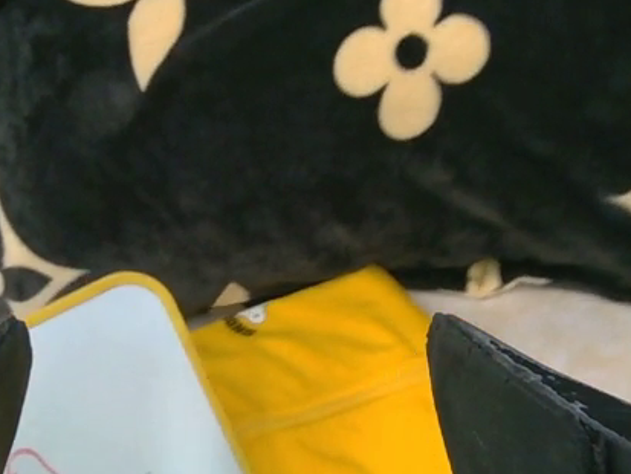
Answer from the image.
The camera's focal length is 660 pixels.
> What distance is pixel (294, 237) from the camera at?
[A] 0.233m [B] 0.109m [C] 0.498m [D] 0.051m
C
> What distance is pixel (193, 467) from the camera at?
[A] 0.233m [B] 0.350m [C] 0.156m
B
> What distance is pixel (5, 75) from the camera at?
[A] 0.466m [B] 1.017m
A
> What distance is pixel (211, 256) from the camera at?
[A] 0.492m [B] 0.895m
A
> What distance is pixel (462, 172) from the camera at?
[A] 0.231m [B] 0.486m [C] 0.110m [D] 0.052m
B
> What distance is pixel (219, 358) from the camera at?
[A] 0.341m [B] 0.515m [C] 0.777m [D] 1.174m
B
